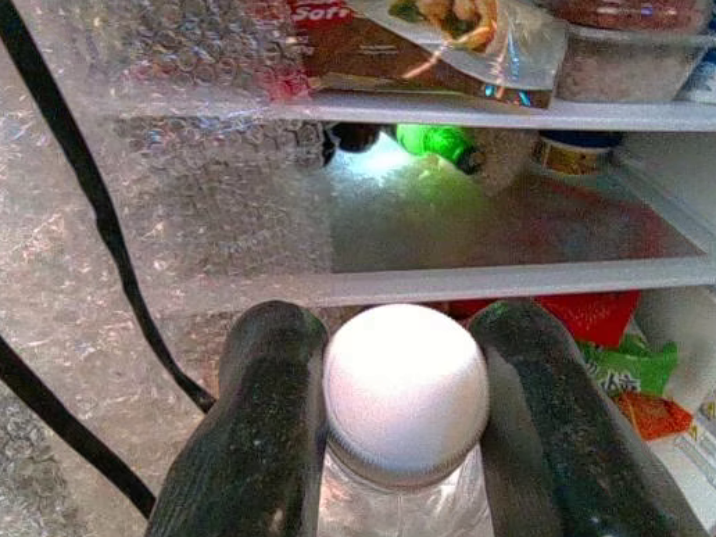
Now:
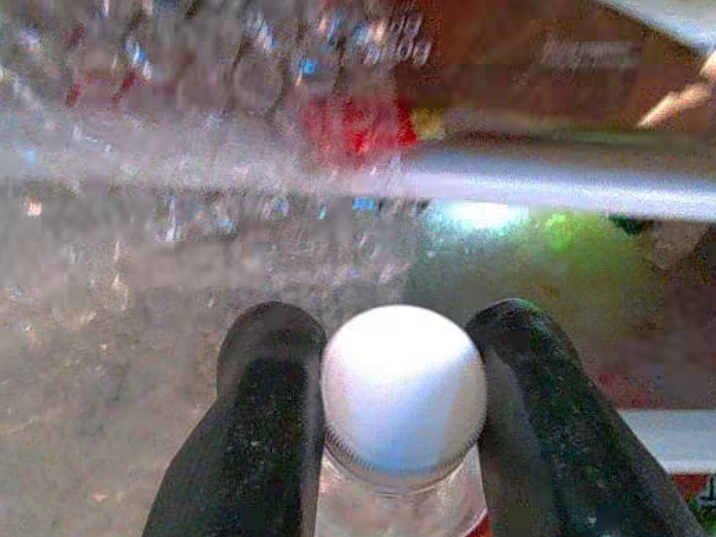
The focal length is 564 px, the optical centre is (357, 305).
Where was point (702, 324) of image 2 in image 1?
[514, 226]
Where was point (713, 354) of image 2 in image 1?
[519, 242]
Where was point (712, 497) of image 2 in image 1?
hidden
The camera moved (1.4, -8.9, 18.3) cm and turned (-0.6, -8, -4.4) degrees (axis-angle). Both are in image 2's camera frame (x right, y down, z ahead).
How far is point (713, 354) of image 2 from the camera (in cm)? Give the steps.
Match in image 1: (519, 242)
Lens distortion: small
Without the rotation = (519, 242) rotated by (0.6, 8, 4.4) degrees = (614, 249)
Disparity in y = 249 - 354 = -105 px
Pixels from centre = 249 - 305 = -56 px
Depth = (focal length · move down - pixels from centre · move ahead) / disparity = (564 · (-8.9) - (-56) · 18.3) / (-105) = (-5019.6 - (-1024.8)) / (-105) = -3994.8 / (-105) = 38.0 cm
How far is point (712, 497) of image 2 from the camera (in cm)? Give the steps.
Match in image 1: hidden, so can't triangulate
Depth by eye ≈ 38.7 cm
